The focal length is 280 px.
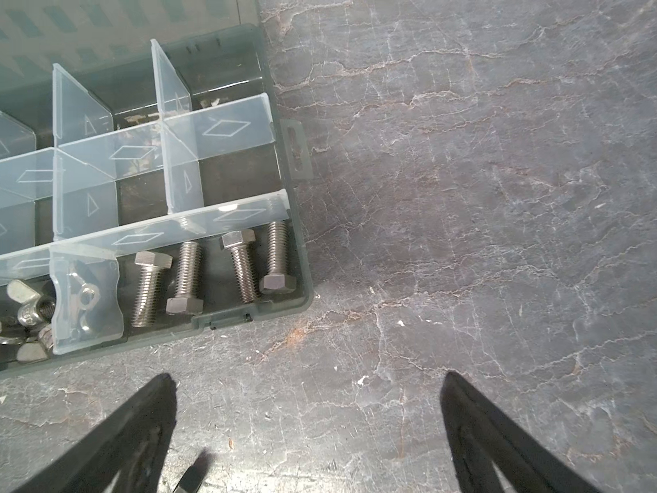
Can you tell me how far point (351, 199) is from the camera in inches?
8.86

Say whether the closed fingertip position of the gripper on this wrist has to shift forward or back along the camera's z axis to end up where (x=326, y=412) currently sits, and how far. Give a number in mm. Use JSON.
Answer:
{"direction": "forward", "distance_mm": 104}

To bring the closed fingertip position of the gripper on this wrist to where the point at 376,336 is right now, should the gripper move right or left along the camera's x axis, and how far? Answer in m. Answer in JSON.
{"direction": "right", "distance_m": 0.042}

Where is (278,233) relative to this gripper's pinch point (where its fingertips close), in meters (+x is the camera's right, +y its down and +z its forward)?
(-0.030, -0.056, 0.108)

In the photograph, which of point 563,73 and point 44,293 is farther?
point 563,73

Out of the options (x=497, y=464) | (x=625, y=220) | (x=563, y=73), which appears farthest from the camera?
(x=563, y=73)

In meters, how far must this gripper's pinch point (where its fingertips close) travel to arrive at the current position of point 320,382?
0.116

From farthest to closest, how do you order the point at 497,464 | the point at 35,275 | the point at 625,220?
the point at 625,220
the point at 35,275
the point at 497,464

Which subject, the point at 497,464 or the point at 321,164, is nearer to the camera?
the point at 497,464

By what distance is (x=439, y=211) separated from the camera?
224 millimetres

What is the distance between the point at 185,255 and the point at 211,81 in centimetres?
14.4

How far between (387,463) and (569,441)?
12.1cm

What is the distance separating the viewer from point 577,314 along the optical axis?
0.699 ft

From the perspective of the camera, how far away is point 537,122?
0.780ft

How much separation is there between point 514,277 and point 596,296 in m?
0.056

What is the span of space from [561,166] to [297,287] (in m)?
0.227

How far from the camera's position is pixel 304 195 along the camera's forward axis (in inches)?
8.87

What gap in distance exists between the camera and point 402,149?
232 millimetres

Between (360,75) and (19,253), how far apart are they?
0.913 feet

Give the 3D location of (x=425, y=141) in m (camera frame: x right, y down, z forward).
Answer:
(0.080, -0.083, 0.234)

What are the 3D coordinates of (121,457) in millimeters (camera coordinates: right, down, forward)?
(-51, 48, 66)

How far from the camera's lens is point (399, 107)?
239 mm

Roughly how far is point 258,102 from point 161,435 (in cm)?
17.4

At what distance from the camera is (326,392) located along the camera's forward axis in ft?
0.661

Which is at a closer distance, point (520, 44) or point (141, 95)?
point (141, 95)

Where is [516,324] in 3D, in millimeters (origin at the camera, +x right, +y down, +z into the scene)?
(133, 52, 211)

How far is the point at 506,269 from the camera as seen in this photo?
217 millimetres
